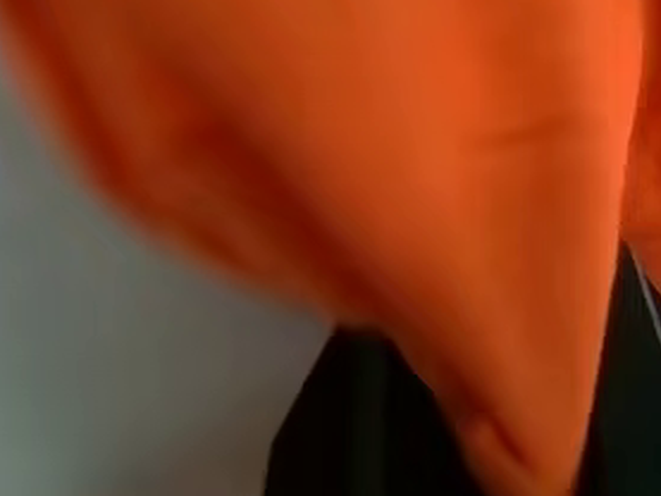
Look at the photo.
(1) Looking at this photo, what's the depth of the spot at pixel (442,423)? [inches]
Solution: Approximately 2.6 in.
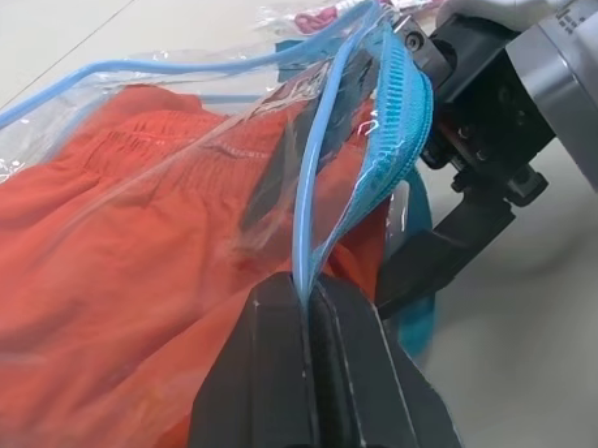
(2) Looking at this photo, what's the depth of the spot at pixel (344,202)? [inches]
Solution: Approximately 4.2 in.
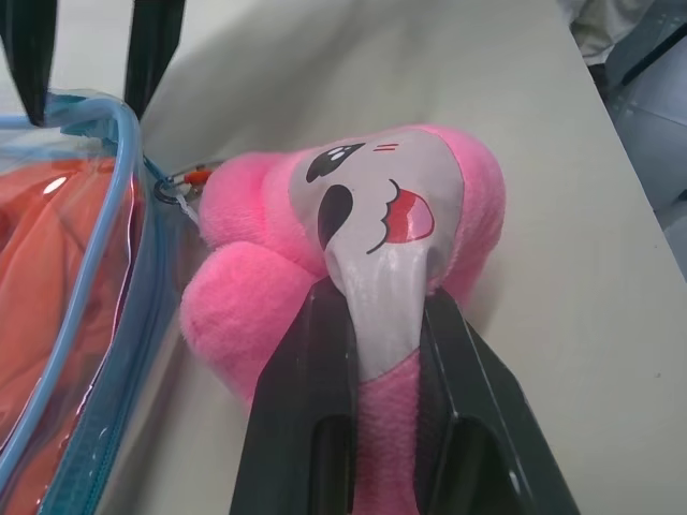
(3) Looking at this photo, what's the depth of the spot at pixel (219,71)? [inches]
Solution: Approximately 9.3 in.
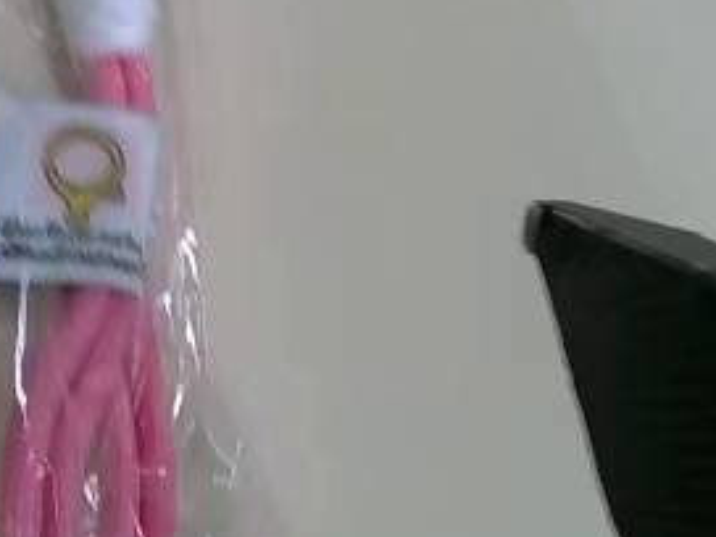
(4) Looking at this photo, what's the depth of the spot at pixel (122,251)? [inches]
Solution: Approximately 6.1 in.
